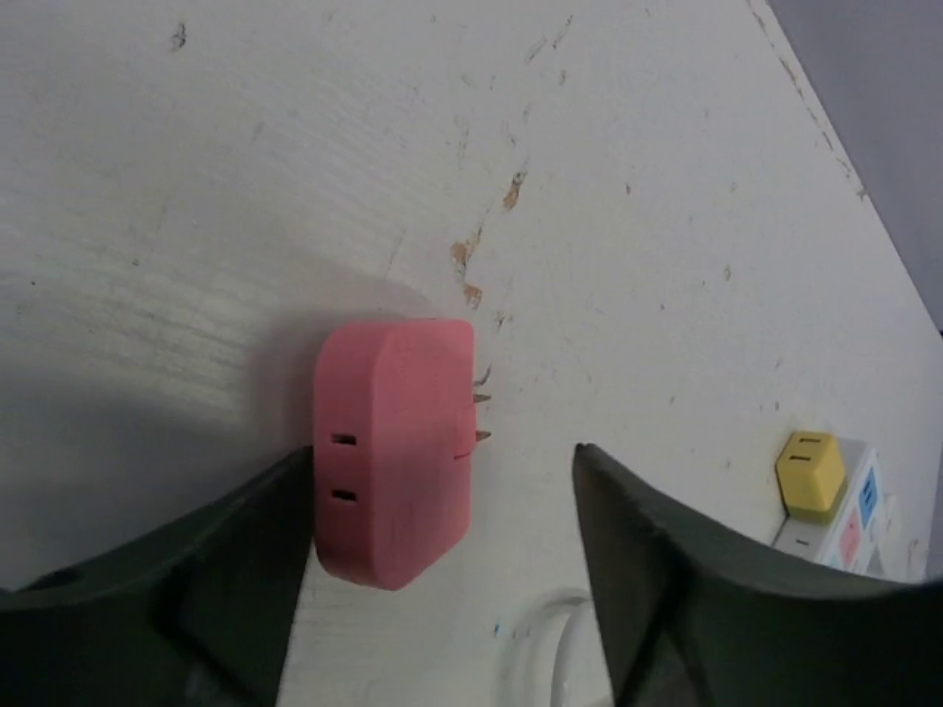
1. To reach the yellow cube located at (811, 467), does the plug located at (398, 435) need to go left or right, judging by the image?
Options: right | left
right
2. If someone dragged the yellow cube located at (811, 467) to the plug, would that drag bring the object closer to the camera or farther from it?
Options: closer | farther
closer
